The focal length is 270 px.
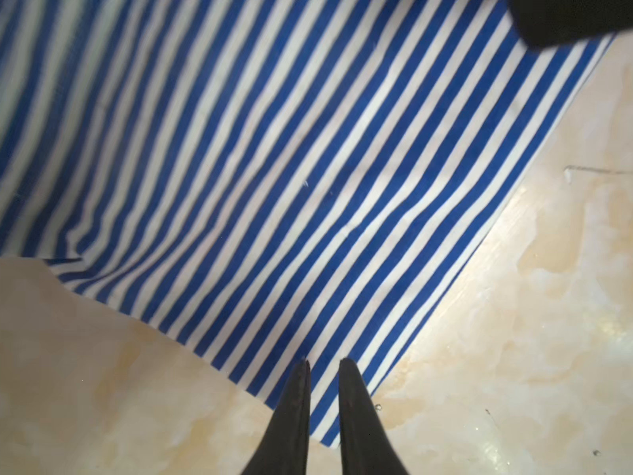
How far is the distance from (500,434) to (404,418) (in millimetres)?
54

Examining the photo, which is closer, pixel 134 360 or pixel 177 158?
pixel 177 158

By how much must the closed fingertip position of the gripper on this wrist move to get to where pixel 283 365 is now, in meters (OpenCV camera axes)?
(-0.017, 0.013, 0.042)

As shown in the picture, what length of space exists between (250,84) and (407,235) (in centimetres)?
9.1

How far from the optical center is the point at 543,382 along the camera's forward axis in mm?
143

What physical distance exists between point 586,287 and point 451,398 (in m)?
0.088

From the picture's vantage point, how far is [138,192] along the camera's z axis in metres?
0.114

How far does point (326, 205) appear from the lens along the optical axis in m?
0.116

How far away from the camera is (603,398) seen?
0.474 feet

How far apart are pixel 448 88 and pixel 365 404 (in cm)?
11.6

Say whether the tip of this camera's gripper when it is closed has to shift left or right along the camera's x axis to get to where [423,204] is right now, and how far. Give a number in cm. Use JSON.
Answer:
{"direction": "right", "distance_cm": 4.9}

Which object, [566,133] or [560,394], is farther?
[560,394]

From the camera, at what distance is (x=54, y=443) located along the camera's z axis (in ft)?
0.476

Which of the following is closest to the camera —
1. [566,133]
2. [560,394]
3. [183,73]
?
[183,73]

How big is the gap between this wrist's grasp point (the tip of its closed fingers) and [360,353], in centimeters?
4.7

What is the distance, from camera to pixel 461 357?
5.51 inches

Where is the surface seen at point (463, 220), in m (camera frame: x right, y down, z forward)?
(0.070, -0.008, 0.126)

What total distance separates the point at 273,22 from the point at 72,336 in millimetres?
167

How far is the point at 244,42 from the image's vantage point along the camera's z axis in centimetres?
10.0

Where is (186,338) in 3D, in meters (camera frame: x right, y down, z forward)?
(-0.066, 0.047, 0.137)

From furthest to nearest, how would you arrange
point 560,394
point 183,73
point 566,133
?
point 560,394, point 566,133, point 183,73

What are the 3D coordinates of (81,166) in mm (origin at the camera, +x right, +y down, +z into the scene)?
(-100, -28, 113)

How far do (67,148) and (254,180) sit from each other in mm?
79

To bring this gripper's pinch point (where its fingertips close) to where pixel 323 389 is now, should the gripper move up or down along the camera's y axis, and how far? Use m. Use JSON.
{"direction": "down", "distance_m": 0.025}

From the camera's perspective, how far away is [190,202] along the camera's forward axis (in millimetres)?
115

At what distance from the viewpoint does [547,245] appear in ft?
0.431
